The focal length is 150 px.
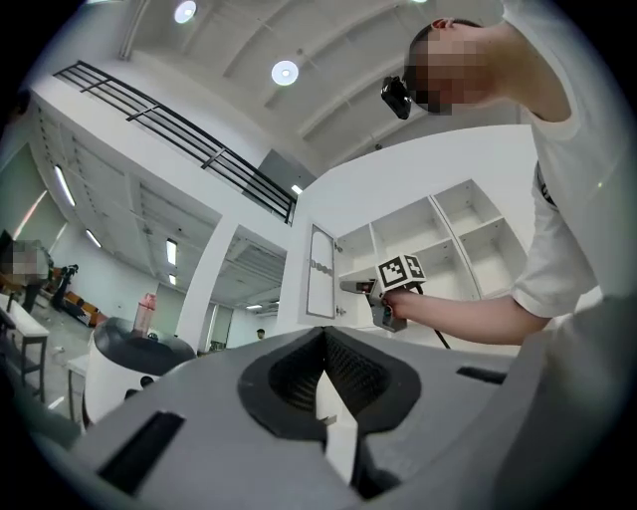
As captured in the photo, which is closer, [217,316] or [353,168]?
[353,168]

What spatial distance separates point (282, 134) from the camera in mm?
3319

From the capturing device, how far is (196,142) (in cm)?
162.9

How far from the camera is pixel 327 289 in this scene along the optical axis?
2.777 ft

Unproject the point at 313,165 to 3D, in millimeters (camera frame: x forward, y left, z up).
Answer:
(3967, 202, 2531)

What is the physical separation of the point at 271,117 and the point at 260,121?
2.365 feet

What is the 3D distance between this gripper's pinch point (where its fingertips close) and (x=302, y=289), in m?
0.614

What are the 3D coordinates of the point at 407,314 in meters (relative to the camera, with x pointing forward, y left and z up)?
(0.278, -0.184, -0.127)

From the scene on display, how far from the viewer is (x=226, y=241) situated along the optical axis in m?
1.489

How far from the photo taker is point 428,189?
103.2cm

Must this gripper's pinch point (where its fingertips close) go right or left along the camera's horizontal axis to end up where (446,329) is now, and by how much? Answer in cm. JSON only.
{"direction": "right", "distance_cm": 24.2}

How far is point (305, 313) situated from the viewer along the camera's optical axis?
663mm

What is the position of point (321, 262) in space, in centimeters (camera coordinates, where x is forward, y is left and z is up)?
(89.7, -1.2, -5.2)

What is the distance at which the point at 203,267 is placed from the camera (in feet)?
4.003

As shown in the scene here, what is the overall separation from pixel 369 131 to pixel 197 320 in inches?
224.65

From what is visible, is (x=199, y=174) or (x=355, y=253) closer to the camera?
(x=355, y=253)

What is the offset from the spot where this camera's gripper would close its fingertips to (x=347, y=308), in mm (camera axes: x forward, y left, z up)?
(798, -167, -291)

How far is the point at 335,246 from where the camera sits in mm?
1074

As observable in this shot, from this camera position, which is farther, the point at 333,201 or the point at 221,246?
the point at 333,201

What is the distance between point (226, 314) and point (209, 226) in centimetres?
561.5

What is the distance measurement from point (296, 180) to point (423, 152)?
3.877 meters

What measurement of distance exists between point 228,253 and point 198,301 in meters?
1.591

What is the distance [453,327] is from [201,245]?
338.2 cm

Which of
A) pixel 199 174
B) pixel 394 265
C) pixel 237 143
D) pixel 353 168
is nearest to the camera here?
pixel 394 265

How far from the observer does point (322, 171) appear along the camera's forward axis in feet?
14.203

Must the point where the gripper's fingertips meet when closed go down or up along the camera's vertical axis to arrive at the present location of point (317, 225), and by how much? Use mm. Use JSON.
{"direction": "up", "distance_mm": 242}

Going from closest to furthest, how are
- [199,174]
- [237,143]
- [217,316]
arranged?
1. [199,174]
2. [237,143]
3. [217,316]
